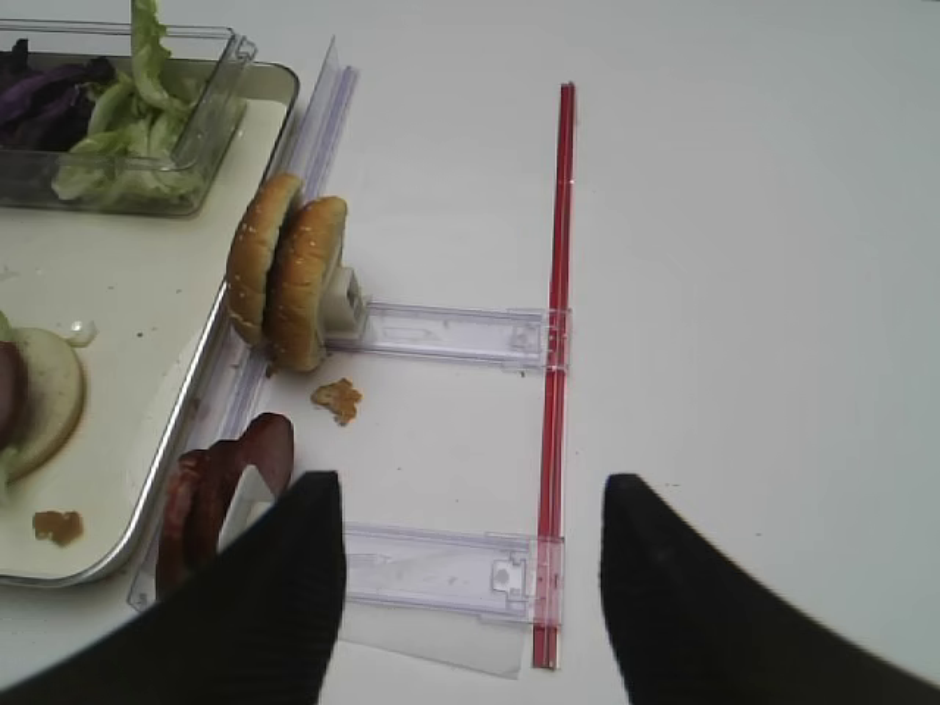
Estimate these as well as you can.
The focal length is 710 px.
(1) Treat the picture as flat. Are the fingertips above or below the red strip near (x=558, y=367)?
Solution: The fingertips appear below the red strip near (x=558, y=367) in the picture.
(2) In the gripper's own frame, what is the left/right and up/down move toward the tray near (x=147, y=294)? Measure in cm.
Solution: The in-plane displacement from the gripper axis to the tray near (x=147, y=294) amounts to 18cm to the left and 6cm down.
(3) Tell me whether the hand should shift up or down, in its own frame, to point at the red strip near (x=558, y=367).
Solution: In the gripper's frame, pointing straight at the red strip near (x=558, y=367) requires the gripper to move down.
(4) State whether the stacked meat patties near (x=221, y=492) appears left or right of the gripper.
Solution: The stacked meat patties near (x=221, y=492)? left.
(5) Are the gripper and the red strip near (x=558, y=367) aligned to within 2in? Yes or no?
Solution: No
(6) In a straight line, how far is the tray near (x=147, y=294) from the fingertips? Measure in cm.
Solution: That's about 35cm.
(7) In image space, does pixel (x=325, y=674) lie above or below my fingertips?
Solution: Pixel (x=325, y=674) appears below the fingertips in the frame.
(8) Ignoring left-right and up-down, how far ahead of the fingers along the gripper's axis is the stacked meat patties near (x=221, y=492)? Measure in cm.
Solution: Still 14cm.
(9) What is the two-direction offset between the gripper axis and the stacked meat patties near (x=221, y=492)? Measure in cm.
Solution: It's 10cm to the left and 9cm down in the gripper's frame.
